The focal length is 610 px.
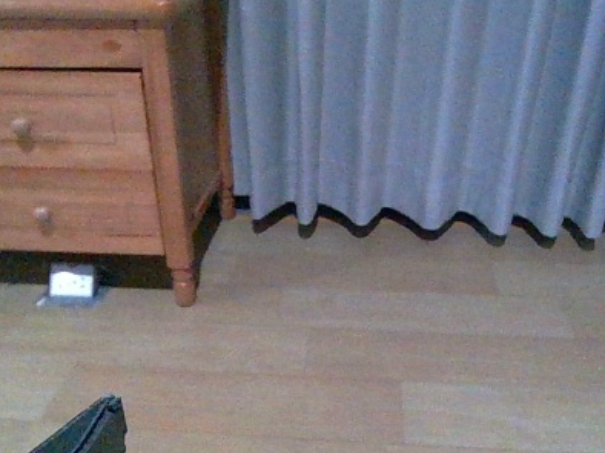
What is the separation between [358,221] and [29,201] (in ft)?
2.099

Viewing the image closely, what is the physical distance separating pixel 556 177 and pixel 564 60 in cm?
22.1

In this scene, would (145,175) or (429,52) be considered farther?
(429,52)

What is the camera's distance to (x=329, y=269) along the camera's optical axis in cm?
119.7

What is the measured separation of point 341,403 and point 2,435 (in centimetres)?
46.4

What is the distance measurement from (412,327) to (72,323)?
58.0 centimetres

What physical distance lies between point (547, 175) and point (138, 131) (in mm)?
798

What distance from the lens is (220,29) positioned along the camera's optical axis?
114.2 centimetres

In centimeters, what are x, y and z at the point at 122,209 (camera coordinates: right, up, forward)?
(-28.5, 2.5, 98.0)

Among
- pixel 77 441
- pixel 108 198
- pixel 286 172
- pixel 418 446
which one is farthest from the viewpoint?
pixel 286 172

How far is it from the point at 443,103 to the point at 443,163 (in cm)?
12.0

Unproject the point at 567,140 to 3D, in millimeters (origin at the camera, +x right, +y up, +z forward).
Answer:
(506, 164, 1169)

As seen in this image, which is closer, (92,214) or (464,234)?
(92,214)

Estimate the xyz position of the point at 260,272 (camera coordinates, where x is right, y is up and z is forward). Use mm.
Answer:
(-82, -91, 1191)

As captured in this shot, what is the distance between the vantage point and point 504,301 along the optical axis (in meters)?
1.076

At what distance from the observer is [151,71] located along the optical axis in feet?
2.895

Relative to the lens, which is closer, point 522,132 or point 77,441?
point 77,441

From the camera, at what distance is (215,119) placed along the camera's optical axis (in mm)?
1191

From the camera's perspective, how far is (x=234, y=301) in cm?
109.6

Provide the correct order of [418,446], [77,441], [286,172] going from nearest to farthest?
[77,441] → [418,446] → [286,172]

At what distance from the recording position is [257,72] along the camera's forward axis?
3.864 feet

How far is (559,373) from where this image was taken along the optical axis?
0.901 metres

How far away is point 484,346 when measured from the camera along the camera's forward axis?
96.4cm
